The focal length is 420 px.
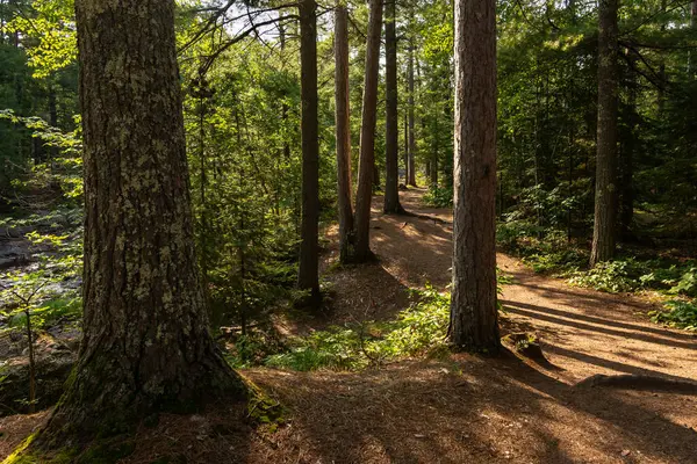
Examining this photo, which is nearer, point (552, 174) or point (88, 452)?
point (88, 452)

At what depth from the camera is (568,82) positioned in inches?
492

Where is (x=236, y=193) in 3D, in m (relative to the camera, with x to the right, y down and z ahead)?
(-1.81, -0.63, 6.71)

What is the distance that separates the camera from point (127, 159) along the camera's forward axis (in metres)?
2.55

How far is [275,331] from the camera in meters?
7.80

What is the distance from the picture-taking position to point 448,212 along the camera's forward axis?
63.2 feet

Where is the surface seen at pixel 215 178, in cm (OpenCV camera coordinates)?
(-214, -87, 668)

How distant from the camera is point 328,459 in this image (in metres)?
2.65

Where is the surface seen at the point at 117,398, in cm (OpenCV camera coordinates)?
(-141, 102, 254)

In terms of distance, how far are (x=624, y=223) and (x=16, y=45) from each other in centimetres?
3913

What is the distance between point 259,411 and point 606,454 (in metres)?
2.61

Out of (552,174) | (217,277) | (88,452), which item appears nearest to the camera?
(88,452)

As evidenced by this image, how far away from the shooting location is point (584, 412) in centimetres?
377

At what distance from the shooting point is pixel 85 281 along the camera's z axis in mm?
2660

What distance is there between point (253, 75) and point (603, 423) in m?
13.8

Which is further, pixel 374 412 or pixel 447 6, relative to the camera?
pixel 447 6

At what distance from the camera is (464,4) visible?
4652mm

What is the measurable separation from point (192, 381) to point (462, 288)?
3.26 metres

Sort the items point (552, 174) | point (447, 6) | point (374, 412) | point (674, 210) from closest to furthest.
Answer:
point (374, 412), point (447, 6), point (674, 210), point (552, 174)

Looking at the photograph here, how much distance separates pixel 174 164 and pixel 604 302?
9.24m

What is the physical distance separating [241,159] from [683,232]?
1198cm

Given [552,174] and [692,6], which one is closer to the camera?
[552,174]

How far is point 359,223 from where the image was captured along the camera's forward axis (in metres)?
11.8
